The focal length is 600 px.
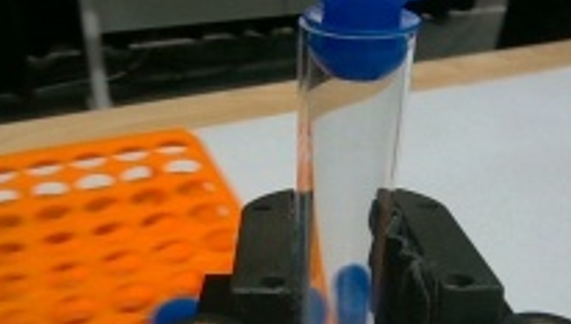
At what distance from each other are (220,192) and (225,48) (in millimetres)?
2078

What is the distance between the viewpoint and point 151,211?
0.285 metres

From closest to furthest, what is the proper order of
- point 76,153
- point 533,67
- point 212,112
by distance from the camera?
point 76,153 → point 212,112 → point 533,67

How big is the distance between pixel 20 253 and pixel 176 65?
6.449 feet

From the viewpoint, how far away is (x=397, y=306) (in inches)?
3.31

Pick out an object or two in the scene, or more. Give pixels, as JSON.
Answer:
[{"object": "clear test tube", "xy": [353, 181]}]

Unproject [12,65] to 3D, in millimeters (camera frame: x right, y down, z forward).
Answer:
(-731, -257, 1637)

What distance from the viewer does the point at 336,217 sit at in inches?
2.92

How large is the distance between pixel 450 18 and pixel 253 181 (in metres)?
2.567

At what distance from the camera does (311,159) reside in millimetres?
72

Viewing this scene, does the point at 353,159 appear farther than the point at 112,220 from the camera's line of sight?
No

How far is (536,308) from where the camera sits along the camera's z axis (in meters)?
0.306

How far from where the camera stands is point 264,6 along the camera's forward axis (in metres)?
1.940

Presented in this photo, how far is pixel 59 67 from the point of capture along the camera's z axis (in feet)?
6.844

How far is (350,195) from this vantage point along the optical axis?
7.3 cm

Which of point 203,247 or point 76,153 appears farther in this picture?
point 76,153

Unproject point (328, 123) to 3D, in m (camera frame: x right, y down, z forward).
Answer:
(0.005, -0.004, 0.069)

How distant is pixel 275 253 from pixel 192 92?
1.930m
